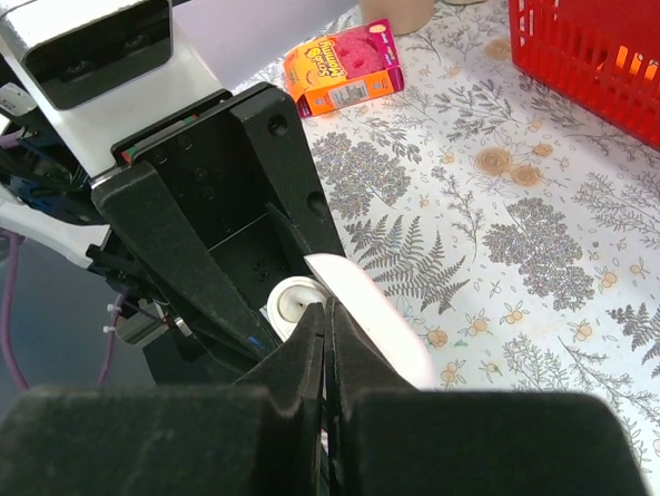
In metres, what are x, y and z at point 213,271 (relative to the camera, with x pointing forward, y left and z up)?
(0.156, 0.042, -0.008)

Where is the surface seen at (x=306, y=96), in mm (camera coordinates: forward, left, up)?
(595, 32, 205)

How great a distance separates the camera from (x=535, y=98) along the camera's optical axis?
534mm

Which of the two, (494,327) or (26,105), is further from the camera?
(494,327)

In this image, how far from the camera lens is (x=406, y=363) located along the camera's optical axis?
0.445ft

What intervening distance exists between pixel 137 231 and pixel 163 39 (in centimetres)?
6.1

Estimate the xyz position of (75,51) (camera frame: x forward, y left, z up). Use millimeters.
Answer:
(114, 67, 51)

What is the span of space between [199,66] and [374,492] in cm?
16.1

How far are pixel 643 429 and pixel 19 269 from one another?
31.51 inches

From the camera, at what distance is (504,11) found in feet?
2.008

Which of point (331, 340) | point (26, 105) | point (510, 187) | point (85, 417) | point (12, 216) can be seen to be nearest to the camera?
point (85, 417)

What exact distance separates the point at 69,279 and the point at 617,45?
0.713 meters

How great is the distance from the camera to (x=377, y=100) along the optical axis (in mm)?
604

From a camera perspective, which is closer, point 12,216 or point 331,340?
point 331,340

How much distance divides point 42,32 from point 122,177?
0.046 m

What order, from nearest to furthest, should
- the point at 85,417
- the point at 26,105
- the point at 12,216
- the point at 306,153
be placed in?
the point at 85,417, the point at 306,153, the point at 26,105, the point at 12,216

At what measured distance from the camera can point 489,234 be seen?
18.68 inches

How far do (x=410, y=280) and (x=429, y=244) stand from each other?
0.154ft

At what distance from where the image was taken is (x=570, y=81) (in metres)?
0.495

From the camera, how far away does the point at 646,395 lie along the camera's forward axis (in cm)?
37.1

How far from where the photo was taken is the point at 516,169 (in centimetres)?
49.9

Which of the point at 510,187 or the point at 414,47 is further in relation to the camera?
the point at 414,47

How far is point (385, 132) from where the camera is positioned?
0.576m
